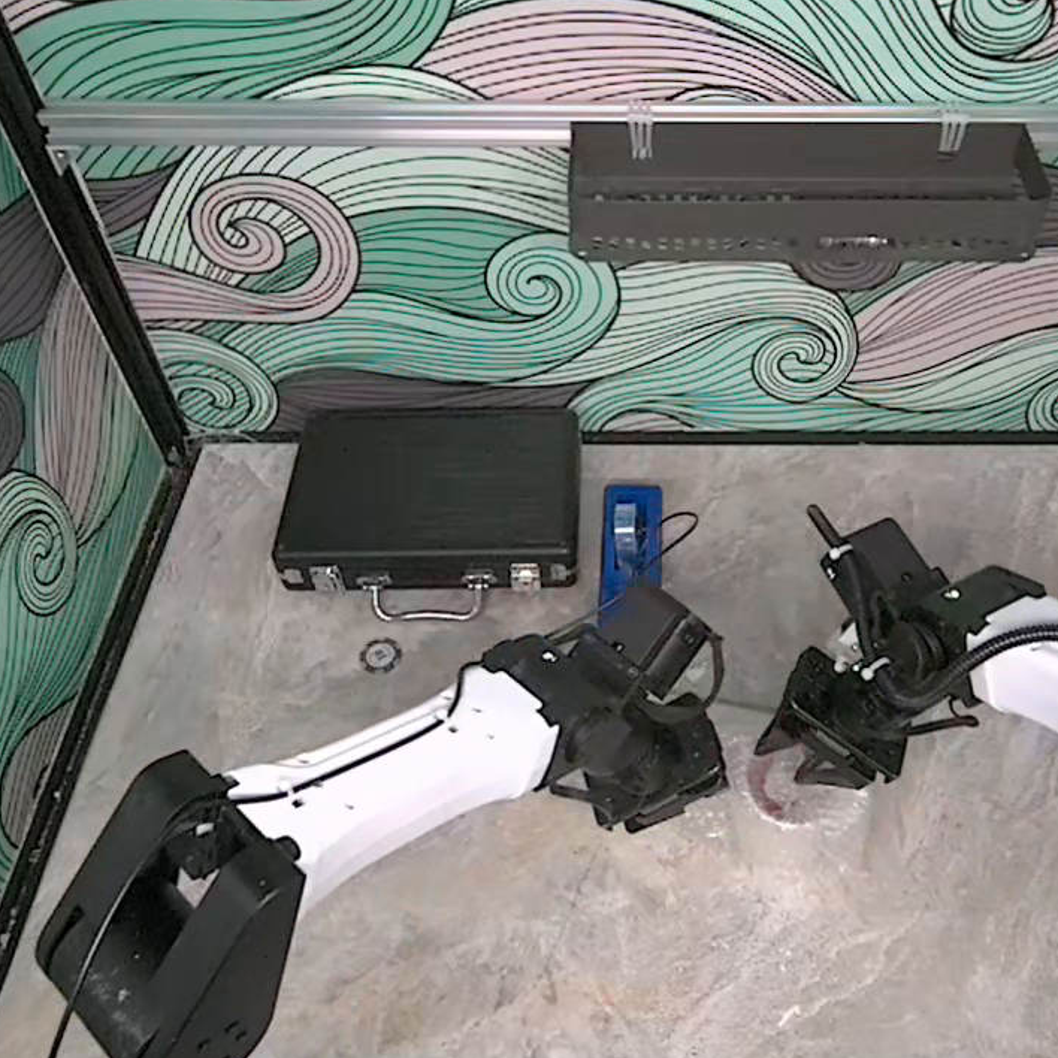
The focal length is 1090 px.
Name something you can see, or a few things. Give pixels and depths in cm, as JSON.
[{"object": "black carrying case", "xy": [359, 507], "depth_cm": 110.1}]
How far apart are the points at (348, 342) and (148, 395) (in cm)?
24.3
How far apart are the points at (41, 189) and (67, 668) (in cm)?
45.6
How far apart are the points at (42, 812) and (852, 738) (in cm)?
73.7
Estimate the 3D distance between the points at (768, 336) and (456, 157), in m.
0.38
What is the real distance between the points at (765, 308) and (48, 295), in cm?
70.3
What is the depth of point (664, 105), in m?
0.97
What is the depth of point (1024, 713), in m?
0.62
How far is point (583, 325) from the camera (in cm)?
117.4
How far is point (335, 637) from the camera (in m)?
1.07
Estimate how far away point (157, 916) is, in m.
0.48
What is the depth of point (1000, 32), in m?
0.92
